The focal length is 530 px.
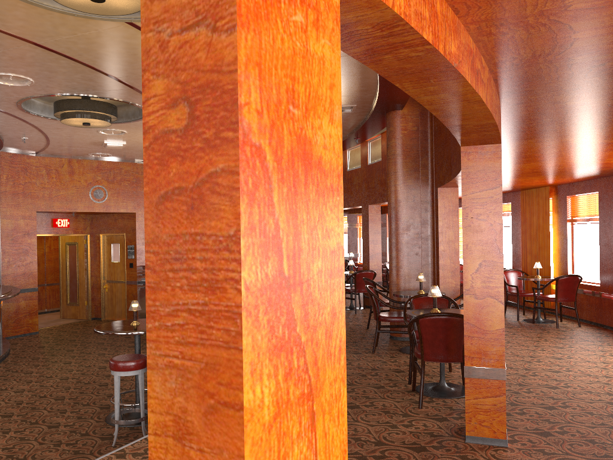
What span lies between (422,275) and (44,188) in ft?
26.3

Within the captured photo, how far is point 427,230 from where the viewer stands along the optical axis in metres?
7.25

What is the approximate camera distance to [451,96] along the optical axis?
2.34 m

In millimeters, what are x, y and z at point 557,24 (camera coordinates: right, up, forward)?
(971, 823, 2058)

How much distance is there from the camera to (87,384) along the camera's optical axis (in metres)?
6.83

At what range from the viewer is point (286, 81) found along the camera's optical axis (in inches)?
40.3

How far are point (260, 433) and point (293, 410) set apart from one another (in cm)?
10

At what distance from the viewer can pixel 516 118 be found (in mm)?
3720

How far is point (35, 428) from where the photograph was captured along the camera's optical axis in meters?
5.24

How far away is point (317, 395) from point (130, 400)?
563 cm

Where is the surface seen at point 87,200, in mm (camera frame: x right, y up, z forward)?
(-4614, 780, 11194)

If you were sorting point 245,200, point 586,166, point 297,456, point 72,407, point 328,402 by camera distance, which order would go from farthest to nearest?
1. point 586,166
2. point 72,407
3. point 328,402
4. point 297,456
5. point 245,200

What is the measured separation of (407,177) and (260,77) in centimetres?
649

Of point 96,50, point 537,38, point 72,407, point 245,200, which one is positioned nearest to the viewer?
point 245,200

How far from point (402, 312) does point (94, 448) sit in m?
3.86

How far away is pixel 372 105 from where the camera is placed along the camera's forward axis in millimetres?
7194

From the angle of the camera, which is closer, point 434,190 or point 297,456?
point 297,456

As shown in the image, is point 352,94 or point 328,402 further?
point 352,94

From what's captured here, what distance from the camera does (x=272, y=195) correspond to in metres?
0.99

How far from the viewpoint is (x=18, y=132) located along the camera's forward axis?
8509 mm

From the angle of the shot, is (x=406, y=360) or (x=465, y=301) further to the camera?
(x=406, y=360)

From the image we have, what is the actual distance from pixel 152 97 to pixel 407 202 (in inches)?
253

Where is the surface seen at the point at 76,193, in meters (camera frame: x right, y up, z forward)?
(-4.80, 0.91, 11.06)
